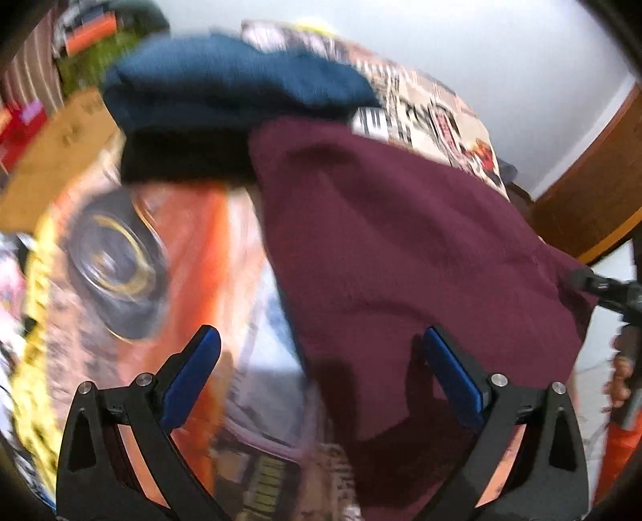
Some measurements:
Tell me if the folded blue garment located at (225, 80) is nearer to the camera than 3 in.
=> No
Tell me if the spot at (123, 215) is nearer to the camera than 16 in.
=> Yes
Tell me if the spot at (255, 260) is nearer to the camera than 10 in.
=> Yes
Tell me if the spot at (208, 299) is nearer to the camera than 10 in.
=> Yes
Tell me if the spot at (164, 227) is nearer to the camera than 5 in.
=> No
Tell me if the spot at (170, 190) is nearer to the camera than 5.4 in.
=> No
